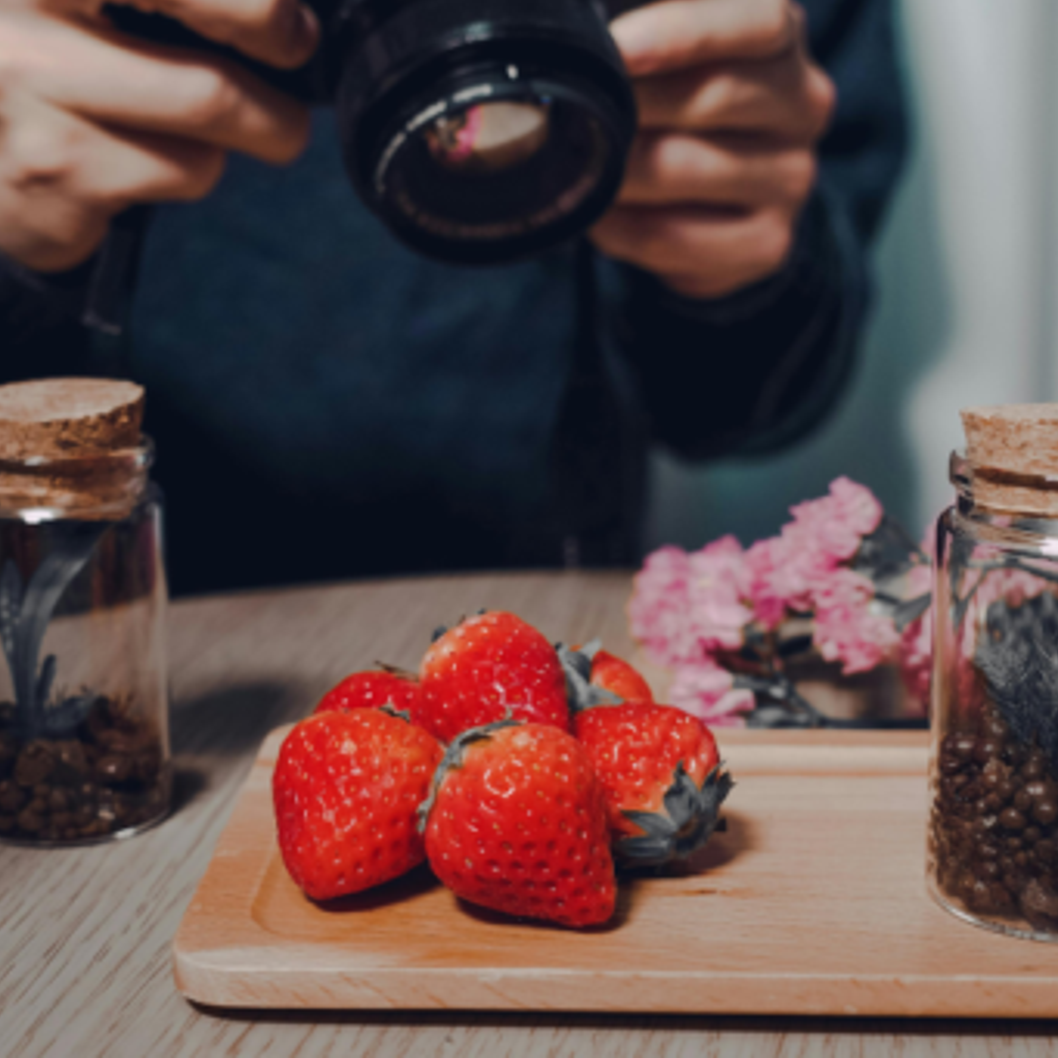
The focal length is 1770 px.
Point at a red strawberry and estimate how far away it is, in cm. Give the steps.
Position in the image: (522, 823)
Edges: (457, 739), (597, 923)
Apparent size = √((597 − 457)² + (923 − 739)²) = 231 px
Real size ≈ 3.5 cm
Distance = focal length × real size ÷ apparent size = 1770 × 3.5 ÷ 231 = 26.8 cm
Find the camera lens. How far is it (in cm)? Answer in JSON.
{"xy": [479, 91], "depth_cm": 33.2}
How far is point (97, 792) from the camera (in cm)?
32.8
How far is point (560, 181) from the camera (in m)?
0.38
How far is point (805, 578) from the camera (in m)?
0.37
